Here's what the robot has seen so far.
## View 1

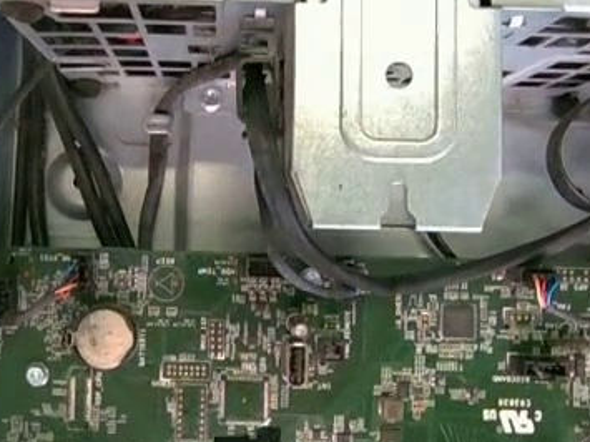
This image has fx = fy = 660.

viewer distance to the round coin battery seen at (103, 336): 21.9 cm
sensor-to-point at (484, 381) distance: 24.1 cm
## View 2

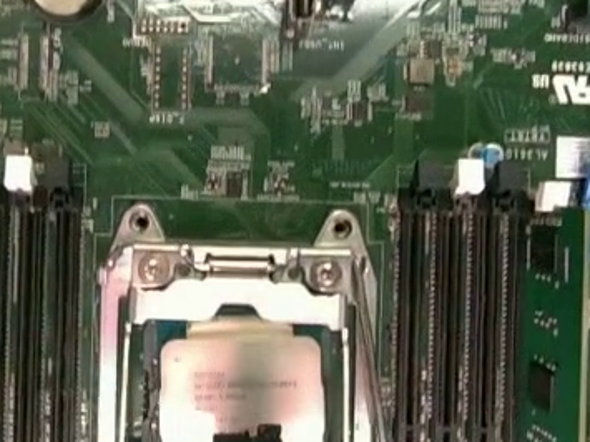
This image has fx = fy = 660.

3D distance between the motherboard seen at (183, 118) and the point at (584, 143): 11.2 cm
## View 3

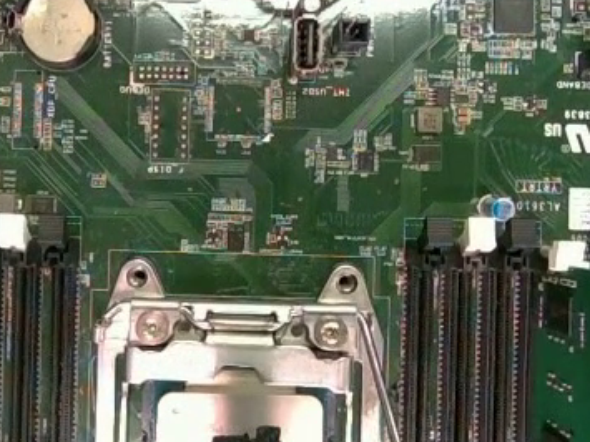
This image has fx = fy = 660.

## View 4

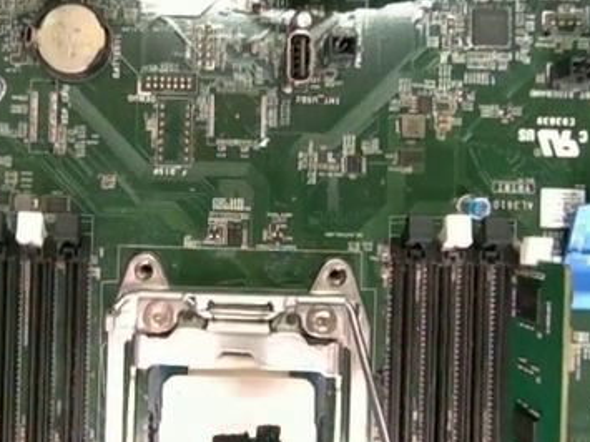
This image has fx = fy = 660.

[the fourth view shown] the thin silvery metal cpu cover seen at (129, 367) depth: 18.7 cm
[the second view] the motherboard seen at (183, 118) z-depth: 18.0 cm
